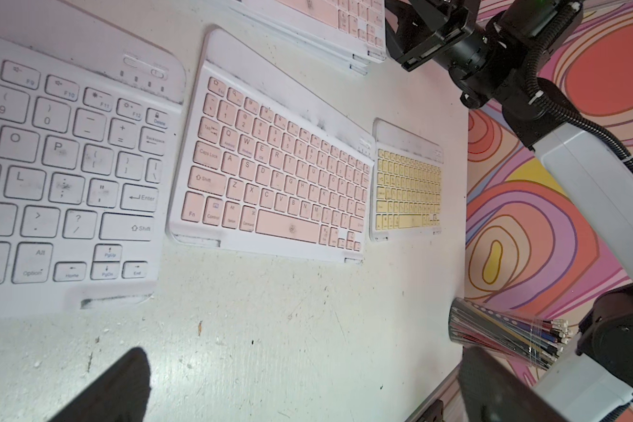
In the direction the fingers point, how far is the yellow-keyed keypad ahead of the jaws? I need it in inches.

14.8 inches.

Relative to the hand, does the yellow-keyed keypad fall on the left or right?

Right.

